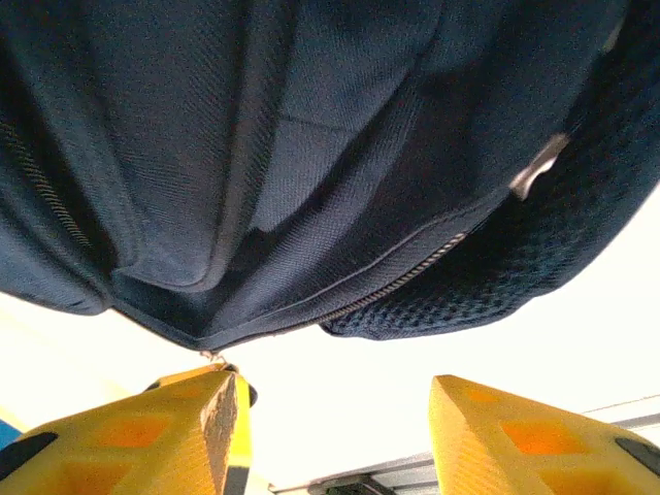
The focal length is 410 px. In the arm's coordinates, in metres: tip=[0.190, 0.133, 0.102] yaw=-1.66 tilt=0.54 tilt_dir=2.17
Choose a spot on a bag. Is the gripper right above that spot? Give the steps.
Bag: pixel (386, 221)
Where the gripper would land: (437, 175)
Offset right in the image ≈ -0.005 m
Offset up in the image ≈ 0.017 m, ignoring height (the point only appears below the landing spot because of the viewpoint)
Image right, in the arm's axes = (cos(yaw), sin(yaw)) = (cos(-1.66), sin(-1.66)) = (-0.089, -0.996)
Image up, in the arm's axes = (-sin(yaw), cos(yaw)) = (0.996, -0.089)
Move = offset right × image right + offset up × image up = -0.005 × (-0.089, -0.996) + 0.017 × (0.996, -0.089) = (0.017, 0.003) m
New position = tip + move = (0.190, 0.133) + (0.017, 0.003) = (0.207, 0.136) m
Length of the move = √(0.017² + 0.003²) = 0.017 m
Lined up (within 0.02 m)? 0.017 < 0.02, so yes
